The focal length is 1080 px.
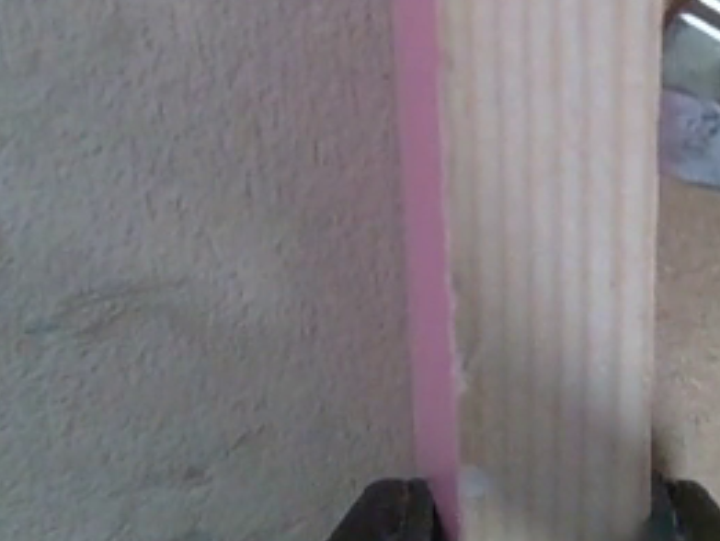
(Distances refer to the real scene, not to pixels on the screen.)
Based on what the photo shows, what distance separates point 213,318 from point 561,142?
0.036m

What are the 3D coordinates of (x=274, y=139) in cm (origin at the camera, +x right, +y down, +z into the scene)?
(-0.7, -1.1, 8.8)

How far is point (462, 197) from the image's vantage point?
71mm

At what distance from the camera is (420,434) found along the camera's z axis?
95 mm

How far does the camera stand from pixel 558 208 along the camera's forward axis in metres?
0.071

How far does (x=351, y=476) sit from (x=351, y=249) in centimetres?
2.2

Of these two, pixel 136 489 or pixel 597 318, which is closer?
pixel 597 318

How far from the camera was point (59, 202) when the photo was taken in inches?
3.46

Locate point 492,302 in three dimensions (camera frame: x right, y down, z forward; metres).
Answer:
(0.009, 0.002, 0.074)

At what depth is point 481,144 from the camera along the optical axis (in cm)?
6.9

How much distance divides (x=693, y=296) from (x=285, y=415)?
0.037 m

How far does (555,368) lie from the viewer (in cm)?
7.6

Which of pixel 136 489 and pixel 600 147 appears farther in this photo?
pixel 136 489

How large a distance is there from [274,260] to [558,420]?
28mm

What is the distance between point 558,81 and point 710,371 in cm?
3.7

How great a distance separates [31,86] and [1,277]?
0.016 meters

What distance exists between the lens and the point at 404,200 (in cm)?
9.0

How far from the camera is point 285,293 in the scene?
9.3cm

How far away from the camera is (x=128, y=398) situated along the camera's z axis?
0.311 ft

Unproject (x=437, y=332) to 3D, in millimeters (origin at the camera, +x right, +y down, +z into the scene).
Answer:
(6, 5, 81)
